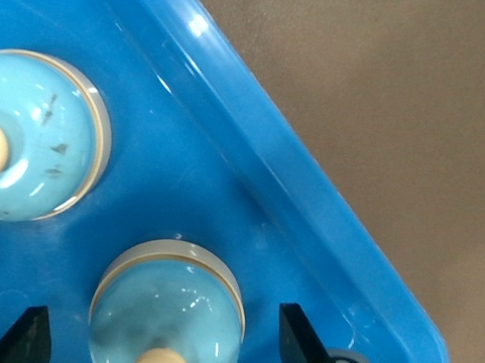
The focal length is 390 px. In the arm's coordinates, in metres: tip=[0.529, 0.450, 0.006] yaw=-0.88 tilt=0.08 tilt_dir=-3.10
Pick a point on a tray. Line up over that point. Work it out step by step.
Tray: at (211, 170)
Going straight down, the gripper lands at: (164, 312)
Error right in the image ≈ 0.021 m
Error up in the image ≈ 0.059 m
Image right, in the arm's axes = (cos(yaw), sin(yaw)) = (cos(-0.88), sin(-0.88)) = (0.637, -0.771)
Image up, in the arm's axes = (-sin(yaw), cos(yaw)) = (0.771, 0.637)
Move = error right × image right + error up × image up = 0.021 × (0.637, -0.771) + 0.059 × (0.771, 0.637) = (0.059, 0.021) m
Goal = tip + move = (0.529, 0.450) + (0.059, 0.021) = (0.588, 0.471) m
Length of the move = √(0.059² + 0.021²) = 0.063 m
Lined up before moving (within 0.02 m)? 0.063 ≥ 0.02, so no
